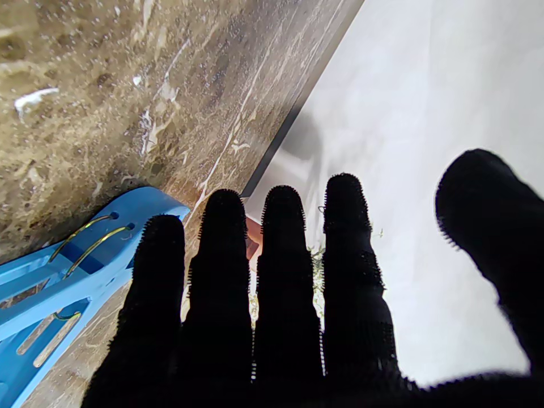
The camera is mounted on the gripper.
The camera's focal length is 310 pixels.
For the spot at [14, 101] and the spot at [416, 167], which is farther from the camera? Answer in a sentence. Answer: Between the spot at [416, 167] and the spot at [14, 101], the one that lies farther from the camera is the spot at [416, 167].
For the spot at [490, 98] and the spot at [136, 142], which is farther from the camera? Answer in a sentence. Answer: Between the spot at [136, 142] and the spot at [490, 98], the one that lies farther from the camera is the spot at [490, 98].
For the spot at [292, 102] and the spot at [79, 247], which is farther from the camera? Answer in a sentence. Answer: Between the spot at [79, 247] and the spot at [292, 102], the one that lies farther from the camera is the spot at [292, 102].
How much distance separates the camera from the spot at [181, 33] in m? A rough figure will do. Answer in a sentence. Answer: The estimated depth of the spot at [181, 33] from the camera is 0.16 meters.
